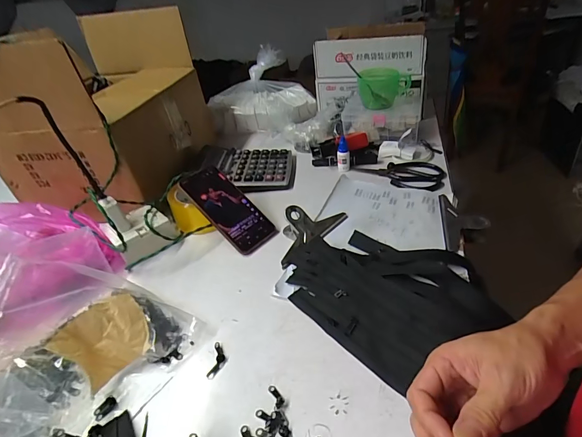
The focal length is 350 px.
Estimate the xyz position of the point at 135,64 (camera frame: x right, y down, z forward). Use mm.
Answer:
(-366, -364, 880)

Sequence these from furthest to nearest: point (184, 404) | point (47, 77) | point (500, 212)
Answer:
point (500, 212)
point (47, 77)
point (184, 404)

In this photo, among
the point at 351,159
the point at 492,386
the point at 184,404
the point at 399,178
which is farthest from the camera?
the point at 351,159

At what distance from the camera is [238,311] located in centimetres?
47.3

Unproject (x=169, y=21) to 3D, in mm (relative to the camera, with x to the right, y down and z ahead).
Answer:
(-243, -398, 743)

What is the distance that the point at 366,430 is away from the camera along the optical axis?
0.33m

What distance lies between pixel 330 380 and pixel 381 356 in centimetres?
6.1

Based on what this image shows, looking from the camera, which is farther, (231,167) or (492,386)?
(231,167)

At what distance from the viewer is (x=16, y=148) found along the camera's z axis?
2.021 feet

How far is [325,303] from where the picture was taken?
0.44m

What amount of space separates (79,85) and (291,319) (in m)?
0.43

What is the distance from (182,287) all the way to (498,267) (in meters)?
1.87

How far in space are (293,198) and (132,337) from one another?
38.1cm

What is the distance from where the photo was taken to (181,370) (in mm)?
415

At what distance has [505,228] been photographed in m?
1.90

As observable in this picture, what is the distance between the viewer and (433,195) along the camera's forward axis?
60.5 cm

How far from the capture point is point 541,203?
1863mm

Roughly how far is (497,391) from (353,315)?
0.641ft

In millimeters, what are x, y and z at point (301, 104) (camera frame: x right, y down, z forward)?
(30, -303, 943)

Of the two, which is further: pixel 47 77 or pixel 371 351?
pixel 47 77

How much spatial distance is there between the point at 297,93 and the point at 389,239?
58.1 cm

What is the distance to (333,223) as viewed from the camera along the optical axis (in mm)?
575

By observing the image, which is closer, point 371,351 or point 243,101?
point 371,351
